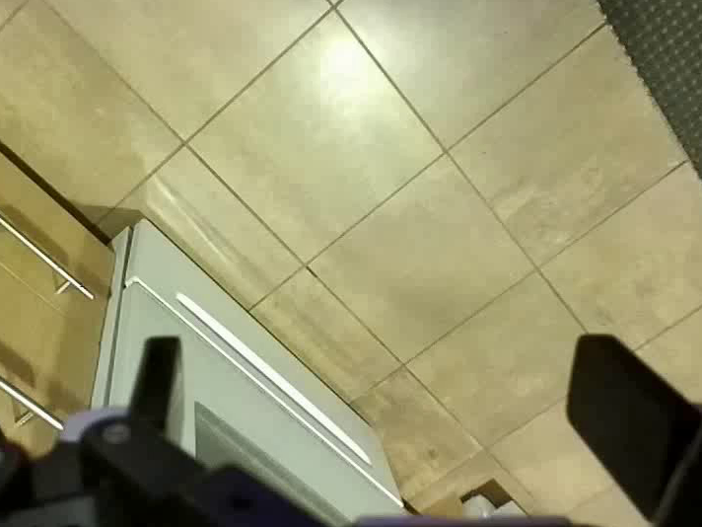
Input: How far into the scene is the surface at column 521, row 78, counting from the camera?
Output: About 142 cm
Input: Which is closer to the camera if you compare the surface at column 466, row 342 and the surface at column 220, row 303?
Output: The surface at column 220, row 303
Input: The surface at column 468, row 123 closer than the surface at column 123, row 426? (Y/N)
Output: N
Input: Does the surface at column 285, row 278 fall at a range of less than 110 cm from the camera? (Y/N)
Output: N
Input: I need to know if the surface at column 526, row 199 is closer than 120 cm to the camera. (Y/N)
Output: N
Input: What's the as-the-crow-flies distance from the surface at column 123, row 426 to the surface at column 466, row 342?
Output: About 160 cm
